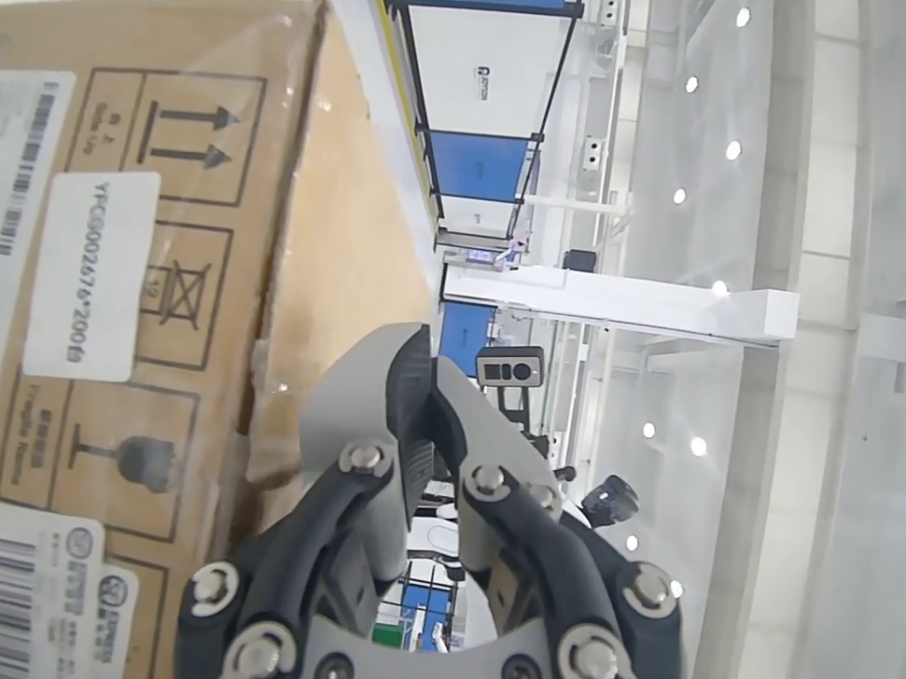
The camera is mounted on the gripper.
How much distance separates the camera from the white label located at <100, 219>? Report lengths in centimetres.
10.4 cm
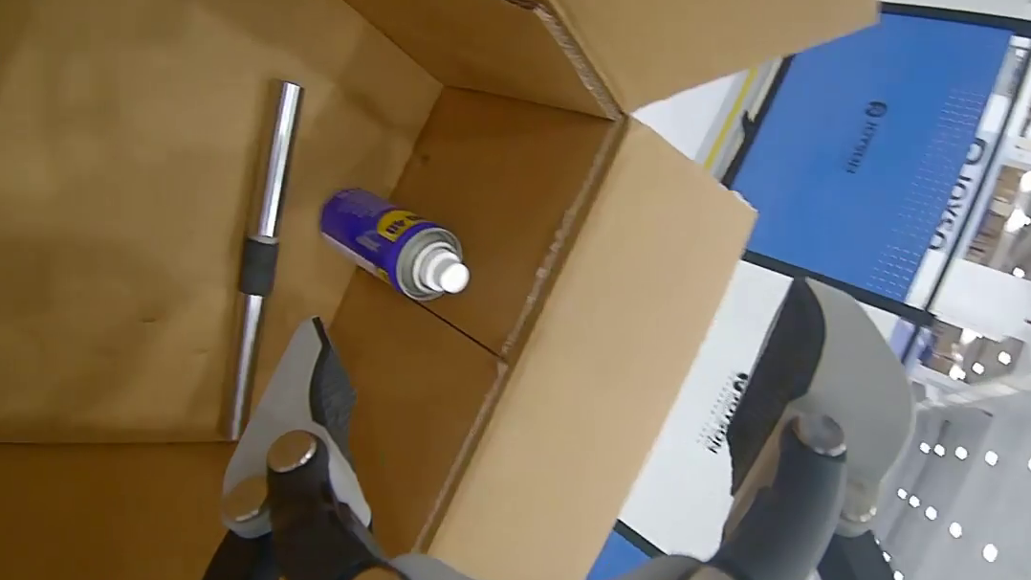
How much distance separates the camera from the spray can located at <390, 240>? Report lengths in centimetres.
25.8 cm
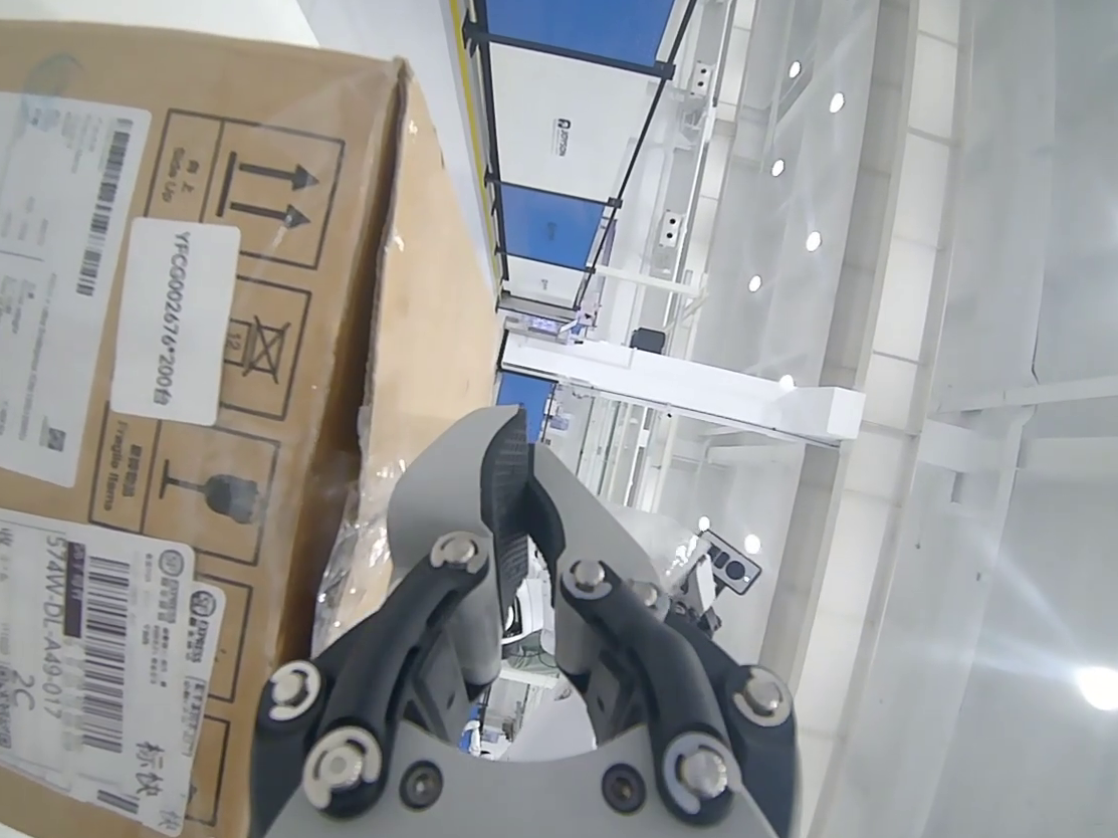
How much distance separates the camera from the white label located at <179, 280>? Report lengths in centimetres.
11.3 cm
